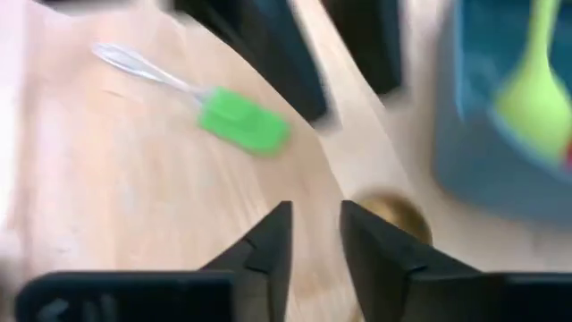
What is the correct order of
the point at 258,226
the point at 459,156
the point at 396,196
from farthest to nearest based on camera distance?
the point at 396,196
the point at 459,156
the point at 258,226

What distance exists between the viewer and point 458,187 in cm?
18.0

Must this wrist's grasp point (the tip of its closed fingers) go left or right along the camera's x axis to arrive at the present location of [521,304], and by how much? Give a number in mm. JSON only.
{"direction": "right", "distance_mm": 18}

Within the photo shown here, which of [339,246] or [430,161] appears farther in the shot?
[430,161]

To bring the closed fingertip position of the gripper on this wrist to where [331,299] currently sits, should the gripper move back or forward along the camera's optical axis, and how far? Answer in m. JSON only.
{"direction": "forward", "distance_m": 0.052}

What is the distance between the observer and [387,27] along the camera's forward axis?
10.2 cm

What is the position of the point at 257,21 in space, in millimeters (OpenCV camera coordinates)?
(-9, -45, 91)

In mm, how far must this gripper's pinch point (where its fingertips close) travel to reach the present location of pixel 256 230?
36

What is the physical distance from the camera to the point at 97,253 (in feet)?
0.558

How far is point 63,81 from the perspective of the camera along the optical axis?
0.220 metres

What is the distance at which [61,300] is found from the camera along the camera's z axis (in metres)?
0.036

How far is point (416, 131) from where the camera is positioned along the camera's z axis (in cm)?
20.4

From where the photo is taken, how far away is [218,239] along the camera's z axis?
0.571ft

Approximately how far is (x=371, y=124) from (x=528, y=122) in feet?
0.300

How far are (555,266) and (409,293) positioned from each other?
17.6 cm

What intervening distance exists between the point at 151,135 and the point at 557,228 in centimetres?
26.6

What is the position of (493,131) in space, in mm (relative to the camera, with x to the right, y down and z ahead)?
(99, -15, 137)

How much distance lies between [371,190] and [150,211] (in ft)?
0.462

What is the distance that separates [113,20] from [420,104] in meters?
0.264

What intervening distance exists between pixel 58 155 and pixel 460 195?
0.269 meters

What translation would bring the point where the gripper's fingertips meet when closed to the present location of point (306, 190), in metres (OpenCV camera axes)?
(0.002, -0.001, 0.078)

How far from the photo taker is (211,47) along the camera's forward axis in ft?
0.770

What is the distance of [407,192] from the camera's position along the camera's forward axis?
186mm

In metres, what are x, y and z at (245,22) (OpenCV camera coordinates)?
(-0.014, -0.047, 0.097)

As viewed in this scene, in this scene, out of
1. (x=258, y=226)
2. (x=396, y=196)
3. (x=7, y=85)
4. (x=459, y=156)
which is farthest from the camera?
(x=7, y=85)

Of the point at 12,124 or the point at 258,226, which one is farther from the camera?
the point at 12,124

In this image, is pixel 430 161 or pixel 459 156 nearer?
pixel 459 156
